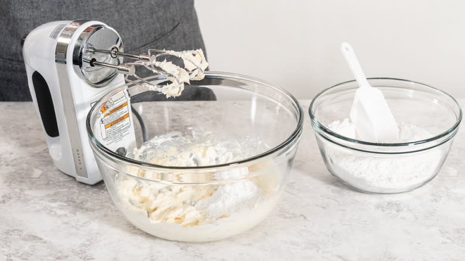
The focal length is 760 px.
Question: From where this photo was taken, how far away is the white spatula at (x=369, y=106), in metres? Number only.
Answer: 1.023

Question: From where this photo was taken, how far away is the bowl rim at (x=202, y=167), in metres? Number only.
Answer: 0.851

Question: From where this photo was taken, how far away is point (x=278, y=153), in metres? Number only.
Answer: 0.893

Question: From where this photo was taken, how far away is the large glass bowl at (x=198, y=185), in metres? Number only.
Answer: 0.871

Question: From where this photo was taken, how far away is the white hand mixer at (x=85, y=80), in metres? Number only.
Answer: 0.963

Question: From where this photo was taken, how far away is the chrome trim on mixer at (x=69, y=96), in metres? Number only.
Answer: 0.967

